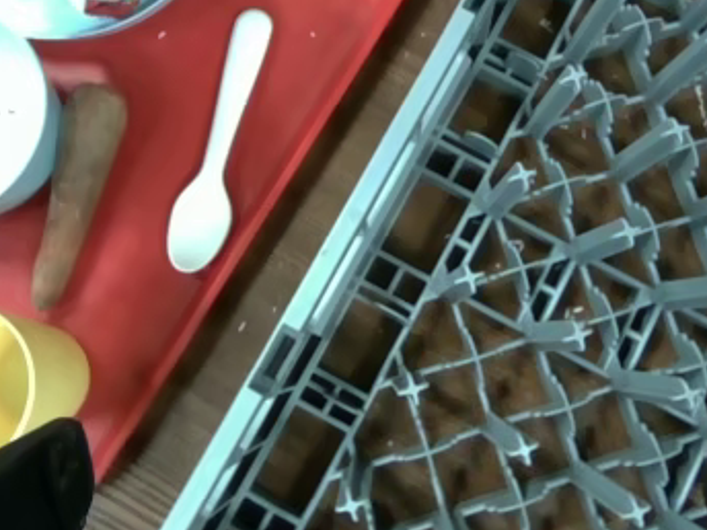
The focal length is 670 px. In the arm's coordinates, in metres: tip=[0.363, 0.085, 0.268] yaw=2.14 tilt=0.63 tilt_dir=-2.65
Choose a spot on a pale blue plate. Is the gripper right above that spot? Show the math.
Pale blue plate: at (42, 15)
Where the gripper would land: (369, 371)
Error right in the picture ≈ -0.195 m
Error up in the picture ≈ 0.201 m
Picture right, in the arm's axes = (cos(yaw), sin(yaw)) = (cos(2.14), sin(2.14)) = (-0.539, 0.842)
Picture up, in the arm's axes = (-sin(yaw), cos(yaw)) = (-0.842, -0.539)
Move = error right · picture right + error up · picture up = -0.195 · (-0.539, 0.842) + 0.201 · (-0.842, -0.539) = (-0.064, -0.273) m
New position = tip + move = (0.363, 0.085) + (-0.064, -0.273) = (0.299, -0.188) m
Length of the move = √((-0.064)² + (-0.273)²) = 0.280 m
Lined up (within 0.02 m)? 0.280 ≥ 0.02, so no
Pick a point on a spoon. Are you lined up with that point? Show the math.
Spoon: at (202, 210)
Where the gripper would land: (369, 371)
Error right in the picture ≈ -0.094 m
Error up in the picture ≈ 0.086 m
Picture right, in the arm's axes = (cos(yaw), sin(yaw)) = (cos(2.14), sin(2.14)) = (-0.539, 0.842)
Picture up, in the arm's axes = (-sin(yaw), cos(yaw)) = (-0.842, -0.539)
Move = error right · picture right + error up · picture up = -0.094 · (-0.539, 0.842) + 0.086 · (-0.842, -0.539) = (-0.022, -0.126) m
New position = tip + move = (0.363, 0.085) + (-0.022, -0.126) = (0.341, -0.041) m
Length of the move = √((-0.022)² + (-0.126)²) = 0.128 m
Lined up (within 0.02 m)? 0.128 ≥ 0.02, so no
